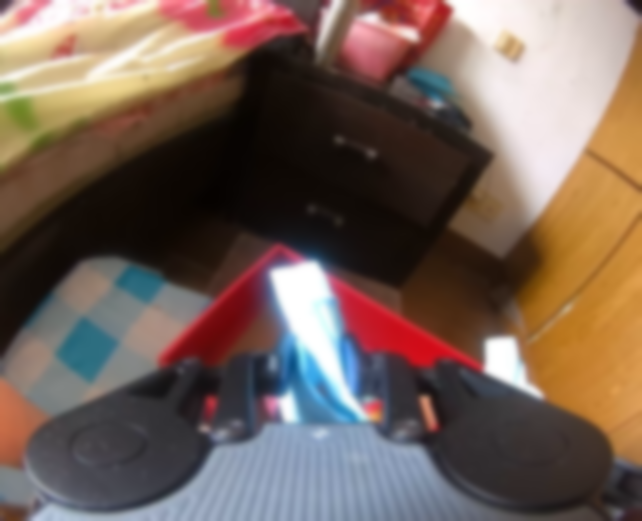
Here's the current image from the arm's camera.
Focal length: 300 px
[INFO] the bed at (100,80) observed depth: 22.7 centimetres
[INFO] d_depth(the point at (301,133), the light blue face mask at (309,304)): 45.2 centimetres
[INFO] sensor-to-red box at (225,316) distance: 26.8 centimetres
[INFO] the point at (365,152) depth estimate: 56.8 centimetres
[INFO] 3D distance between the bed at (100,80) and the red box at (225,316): 31.9 centimetres
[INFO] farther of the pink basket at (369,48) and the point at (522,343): the point at (522,343)
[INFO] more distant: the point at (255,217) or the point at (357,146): the point at (255,217)
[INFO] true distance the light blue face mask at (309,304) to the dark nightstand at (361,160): 52.6 centimetres
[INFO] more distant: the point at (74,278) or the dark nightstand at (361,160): the dark nightstand at (361,160)
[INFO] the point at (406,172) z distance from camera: 58.6 centimetres
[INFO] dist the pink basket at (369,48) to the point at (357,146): 30.4 centimetres
